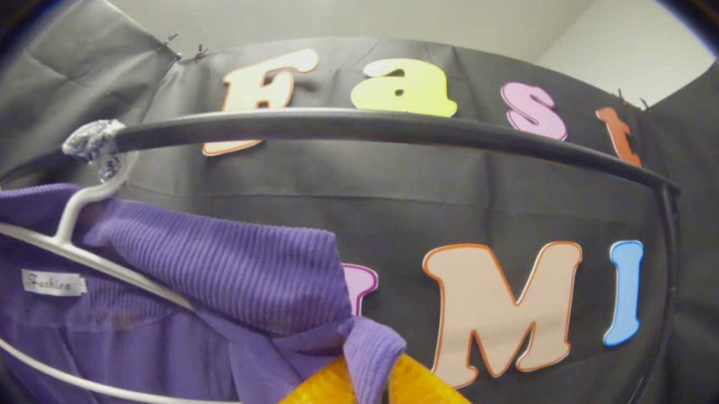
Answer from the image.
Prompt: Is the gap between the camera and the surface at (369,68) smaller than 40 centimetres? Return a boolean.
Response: false

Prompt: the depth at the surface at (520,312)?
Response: The depth is 38.0 centimetres.

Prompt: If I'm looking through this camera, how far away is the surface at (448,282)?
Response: Its depth is about 38.8 centimetres.

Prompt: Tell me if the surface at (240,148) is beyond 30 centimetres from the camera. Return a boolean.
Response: true

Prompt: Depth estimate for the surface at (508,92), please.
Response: Looks like 60.9 centimetres.

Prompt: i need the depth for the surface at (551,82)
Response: It's 64.9 centimetres away.

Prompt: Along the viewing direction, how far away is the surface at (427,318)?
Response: It's roughly 38.7 centimetres from the lens.

